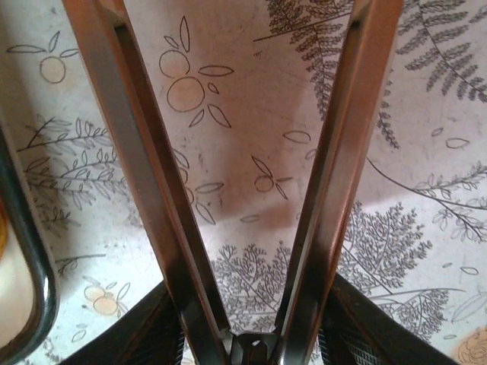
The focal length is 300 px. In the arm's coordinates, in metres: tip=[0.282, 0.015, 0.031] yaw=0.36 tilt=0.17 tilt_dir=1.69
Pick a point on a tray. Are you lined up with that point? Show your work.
Tray: at (34, 266)
Going straight down, the gripper lands at: (247, 248)
Error right in the image ≈ -0.072 m
Error up in the image ≈ 0.006 m, ignoring height (the point only appears below the landing spot because of the viewpoint)
Image right, in the arm's axes = (cos(yaw), sin(yaw)) = (cos(0.36), sin(0.36)) = (0.936, 0.352)
Image up, in the arm's axes = (-sin(yaw), cos(yaw)) = (-0.352, 0.936)
Move = error right × image right + error up × image up = -0.072 × (0.936, 0.352) + 0.006 × (-0.352, 0.936) = (-0.070, -0.020) m
New position = tip + move = (0.282, 0.015) + (-0.070, -0.020) = (0.212, -0.005) m
Distance to move = √((-0.070)² + (-0.020)²) = 0.073 m
Lined up (within 0.02 m)? 0.073 ≥ 0.02, so no
